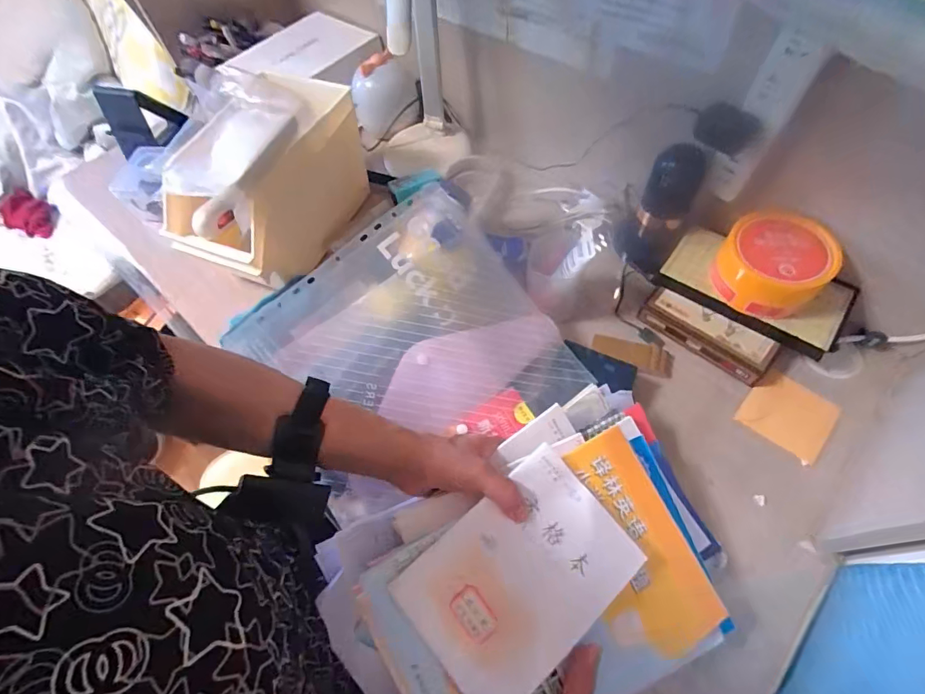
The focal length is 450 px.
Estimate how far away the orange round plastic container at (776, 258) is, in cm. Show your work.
Edge pixels: (710, 266), (842, 266)
Real size ≈ 15.1 cm
Apparent size = 842 − 710 = 132 px
Distance = focal length × real size ÷ apparent size = 450 × 15.1 ÷ 132 = 51.5 cm
